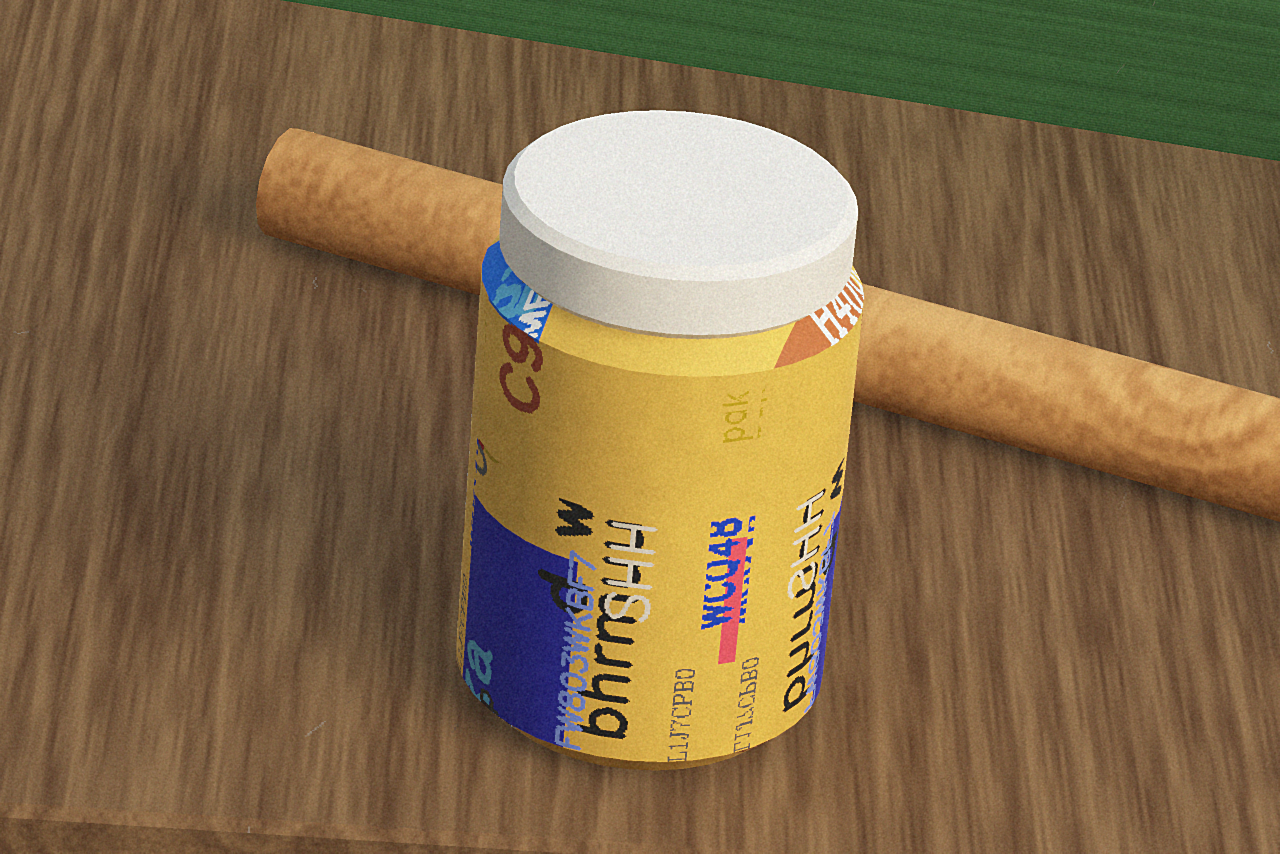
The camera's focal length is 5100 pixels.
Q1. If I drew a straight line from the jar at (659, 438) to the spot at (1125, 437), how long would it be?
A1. About 16.8 centimetres.

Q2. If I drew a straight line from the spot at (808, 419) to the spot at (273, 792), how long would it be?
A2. About 12.2 centimetres.

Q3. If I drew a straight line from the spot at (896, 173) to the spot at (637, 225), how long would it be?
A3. About 27.5 centimetres.

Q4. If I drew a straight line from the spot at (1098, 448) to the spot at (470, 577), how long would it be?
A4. About 16.2 centimetres.

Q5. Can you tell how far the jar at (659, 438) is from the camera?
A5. About 92.5 centimetres.

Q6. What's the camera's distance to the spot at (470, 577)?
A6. About 96.9 centimetres.

